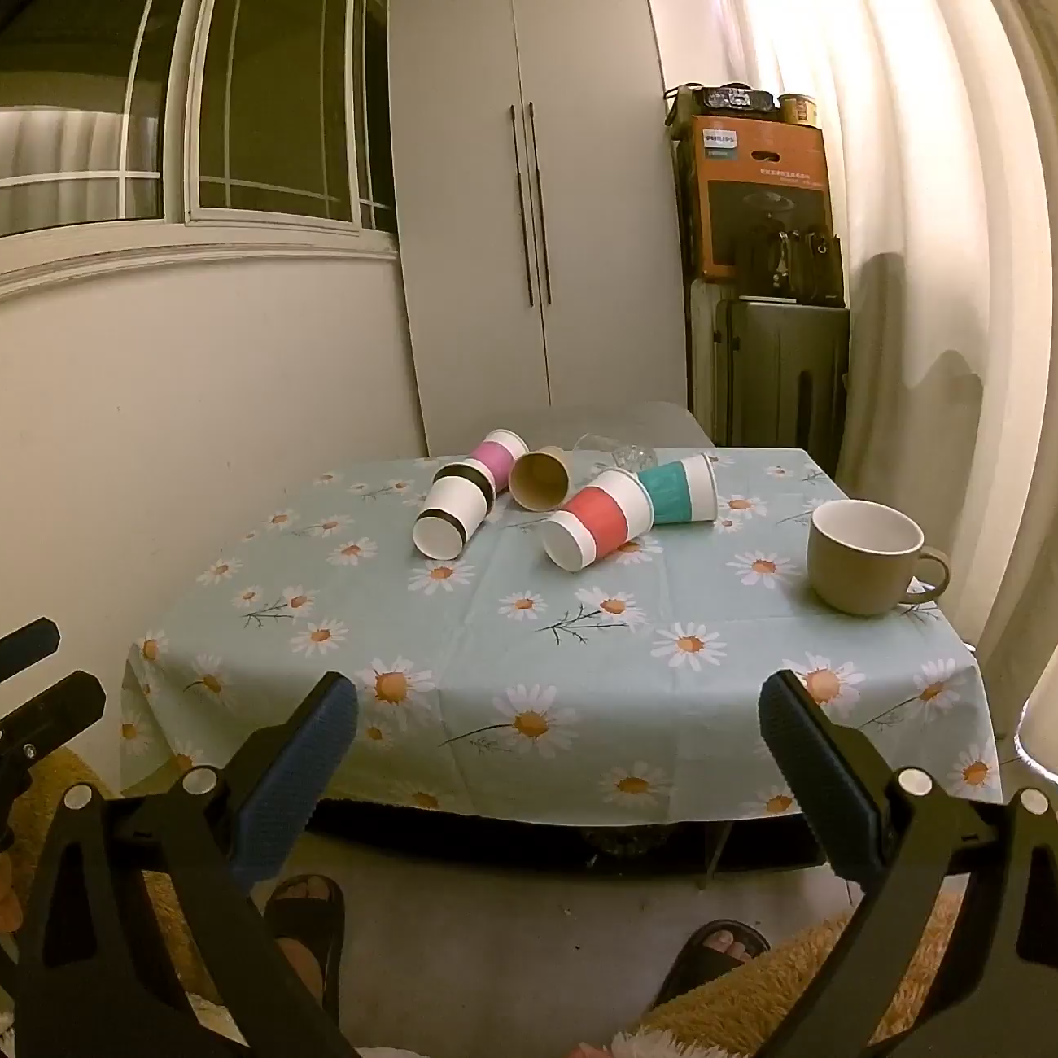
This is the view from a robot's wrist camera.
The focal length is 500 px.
If the beige mug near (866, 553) and the teal-banded cup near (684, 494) were packed in a box in reverse order from how the photo shows them, which side would the teal-banded cup be on, left or right?

right

Would the beige mug get closer to the centre if the camera's view shifted left?

no

If the camera were focused on the beige mug, would switching to the teal-banded cup mean focusing farther away?

yes

Would a student be correct in claiming the camera is closer to the teal-banded cup than to the beige mug?

no

